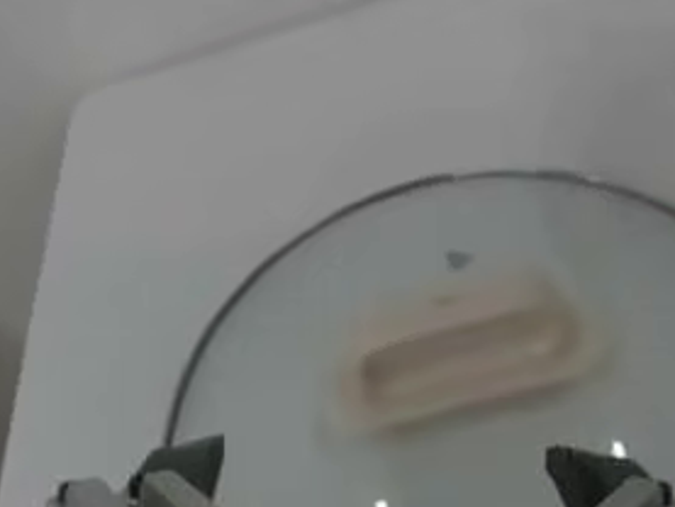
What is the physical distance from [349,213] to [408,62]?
0.140 metres

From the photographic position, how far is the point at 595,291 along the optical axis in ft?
1.179

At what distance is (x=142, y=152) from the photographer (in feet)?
1.758

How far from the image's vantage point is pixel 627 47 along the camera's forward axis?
0.475 m

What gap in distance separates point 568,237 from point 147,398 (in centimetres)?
21.9

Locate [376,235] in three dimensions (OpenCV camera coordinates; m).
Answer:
(0.020, -0.009, 0.419)

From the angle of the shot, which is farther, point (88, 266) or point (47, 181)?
point (47, 181)

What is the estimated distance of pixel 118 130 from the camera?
0.561 metres

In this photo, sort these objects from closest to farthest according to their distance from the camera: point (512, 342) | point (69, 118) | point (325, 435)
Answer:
1. point (512, 342)
2. point (325, 435)
3. point (69, 118)

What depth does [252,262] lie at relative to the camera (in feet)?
1.437

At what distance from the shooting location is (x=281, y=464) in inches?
13.59

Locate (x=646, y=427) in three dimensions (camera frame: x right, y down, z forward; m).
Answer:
(0.120, 0.068, 0.310)

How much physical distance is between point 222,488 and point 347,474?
0.185ft

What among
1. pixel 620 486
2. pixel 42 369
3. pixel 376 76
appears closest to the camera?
pixel 620 486

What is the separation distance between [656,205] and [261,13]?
318 mm

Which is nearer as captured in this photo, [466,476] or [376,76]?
[466,476]

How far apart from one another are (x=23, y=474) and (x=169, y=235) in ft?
0.510

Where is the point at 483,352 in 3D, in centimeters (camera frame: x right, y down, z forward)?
(5.6, 3.8, 30.9)

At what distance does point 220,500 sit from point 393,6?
373 millimetres

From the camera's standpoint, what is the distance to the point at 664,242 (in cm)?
36.8

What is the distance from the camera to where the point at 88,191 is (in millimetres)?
525

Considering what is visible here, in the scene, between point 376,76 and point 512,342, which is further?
point 376,76

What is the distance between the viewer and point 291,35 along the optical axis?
58.1 centimetres
